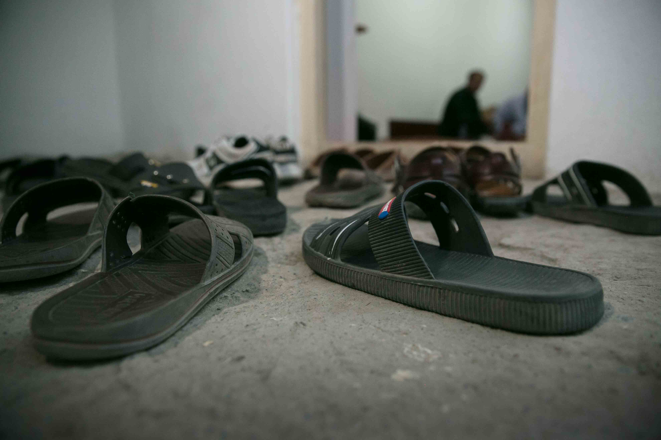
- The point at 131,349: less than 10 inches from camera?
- No
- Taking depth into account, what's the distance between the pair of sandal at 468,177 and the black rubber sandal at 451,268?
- Roughly 14.6 inches
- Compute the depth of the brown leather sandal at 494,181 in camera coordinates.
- Roughly 31.1 inches
